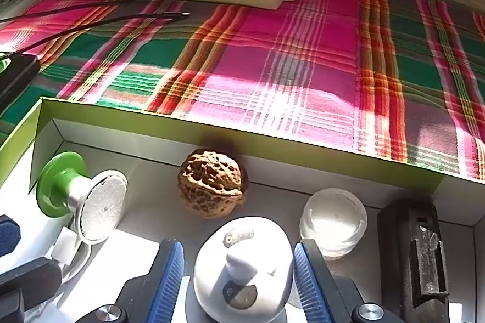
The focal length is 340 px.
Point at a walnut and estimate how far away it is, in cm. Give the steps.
Pixel: (211, 182)
Edge pixels: (179, 169), (244, 199)
Span in pixels = √((244 - 179)² + (199 - 169)²) = 72 px
Actual span ≈ 3.1 cm
Distance = focal length · actual span / span in pixels = 340 · 3.1 / 72 = 14.6 cm
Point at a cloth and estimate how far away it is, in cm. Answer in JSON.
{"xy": [367, 66], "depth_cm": 22.7}
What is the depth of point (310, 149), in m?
0.135
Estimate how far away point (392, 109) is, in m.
0.196
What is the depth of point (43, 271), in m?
0.103
